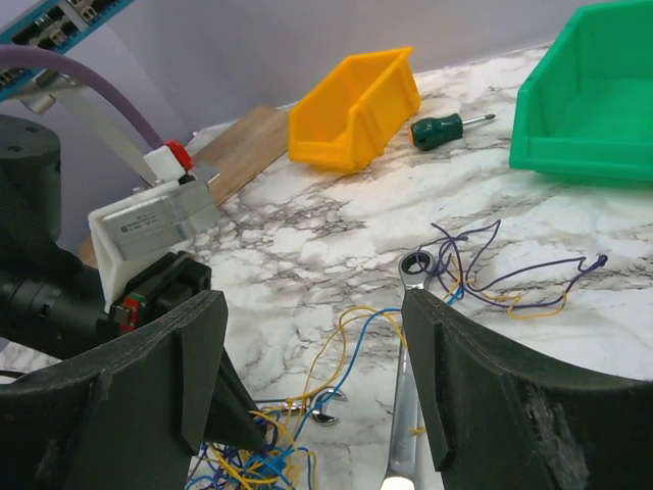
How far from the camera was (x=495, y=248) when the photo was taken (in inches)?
13.47

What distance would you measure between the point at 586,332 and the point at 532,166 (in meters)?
0.153

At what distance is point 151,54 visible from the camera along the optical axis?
32.71 inches

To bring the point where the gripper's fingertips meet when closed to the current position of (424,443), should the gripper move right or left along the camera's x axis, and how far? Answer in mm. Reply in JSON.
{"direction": "right", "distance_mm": 69}

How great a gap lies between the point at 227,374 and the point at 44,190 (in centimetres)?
14.4

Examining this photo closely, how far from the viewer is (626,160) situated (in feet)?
0.981

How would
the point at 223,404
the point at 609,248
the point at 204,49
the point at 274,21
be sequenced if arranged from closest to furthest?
the point at 223,404, the point at 609,248, the point at 274,21, the point at 204,49

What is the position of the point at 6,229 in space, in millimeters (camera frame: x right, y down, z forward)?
(-159, -9, 195)

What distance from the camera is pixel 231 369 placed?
261 mm

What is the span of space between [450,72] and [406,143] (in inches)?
6.67

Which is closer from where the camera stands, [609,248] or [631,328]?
[631,328]

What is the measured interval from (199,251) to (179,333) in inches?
18.64

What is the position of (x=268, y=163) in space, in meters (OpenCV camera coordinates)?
(-0.096, -0.132, 0.634)

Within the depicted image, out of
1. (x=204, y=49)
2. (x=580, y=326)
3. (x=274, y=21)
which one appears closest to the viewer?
(x=580, y=326)

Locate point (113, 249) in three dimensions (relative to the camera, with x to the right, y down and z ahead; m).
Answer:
(-0.101, 0.001, 0.186)

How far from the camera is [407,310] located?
14.6 cm

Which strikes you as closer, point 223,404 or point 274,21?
point 223,404

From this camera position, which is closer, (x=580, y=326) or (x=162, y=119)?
(x=580, y=326)

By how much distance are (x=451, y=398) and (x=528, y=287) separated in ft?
0.807

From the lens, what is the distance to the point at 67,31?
1.371 ft

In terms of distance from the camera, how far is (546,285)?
30.0 cm

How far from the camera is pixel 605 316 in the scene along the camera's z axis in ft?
0.873

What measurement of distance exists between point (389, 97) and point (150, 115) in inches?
24.32

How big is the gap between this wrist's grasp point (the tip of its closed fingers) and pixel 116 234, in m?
0.103

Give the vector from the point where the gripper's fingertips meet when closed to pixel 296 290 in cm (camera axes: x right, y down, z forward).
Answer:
(-2.8, 2.5, 26.6)

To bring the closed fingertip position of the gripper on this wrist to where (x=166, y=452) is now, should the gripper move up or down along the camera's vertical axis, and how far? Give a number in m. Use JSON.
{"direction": "down", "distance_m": 0.029}

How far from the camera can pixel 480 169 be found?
0.418m
